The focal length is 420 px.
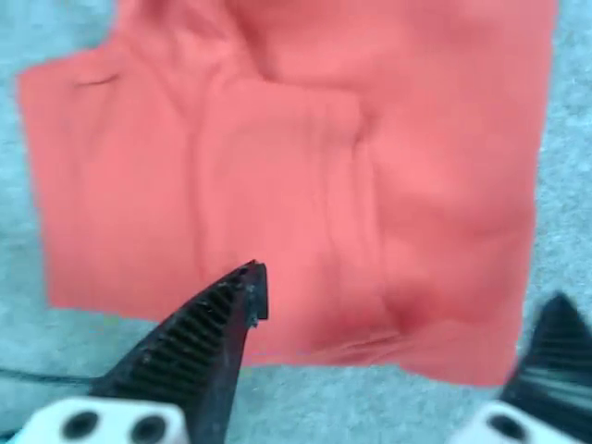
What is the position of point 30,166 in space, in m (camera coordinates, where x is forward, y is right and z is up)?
(0.170, -0.105, 0.020)

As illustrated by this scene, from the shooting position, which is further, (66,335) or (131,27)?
(66,335)

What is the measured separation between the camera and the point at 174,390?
0.083m

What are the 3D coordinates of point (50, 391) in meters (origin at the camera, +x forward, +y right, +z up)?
(0.225, -0.128, -0.094)

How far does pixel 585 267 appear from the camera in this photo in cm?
19.9

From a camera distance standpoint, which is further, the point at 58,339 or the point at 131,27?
the point at 58,339

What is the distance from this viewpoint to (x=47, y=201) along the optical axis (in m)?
0.177

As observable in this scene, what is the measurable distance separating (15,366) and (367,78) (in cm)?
22.3

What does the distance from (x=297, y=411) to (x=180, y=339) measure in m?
0.162

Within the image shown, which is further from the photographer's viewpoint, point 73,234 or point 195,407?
point 73,234

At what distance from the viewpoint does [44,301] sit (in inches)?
7.84

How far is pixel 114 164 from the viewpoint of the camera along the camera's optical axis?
17.2 cm

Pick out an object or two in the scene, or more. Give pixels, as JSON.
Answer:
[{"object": "red cloth", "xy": [305, 157]}]

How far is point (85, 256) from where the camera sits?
7.42 inches

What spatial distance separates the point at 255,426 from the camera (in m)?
0.240

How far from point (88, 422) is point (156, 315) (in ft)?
0.423

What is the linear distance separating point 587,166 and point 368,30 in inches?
4.32

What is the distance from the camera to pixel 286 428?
0.240m
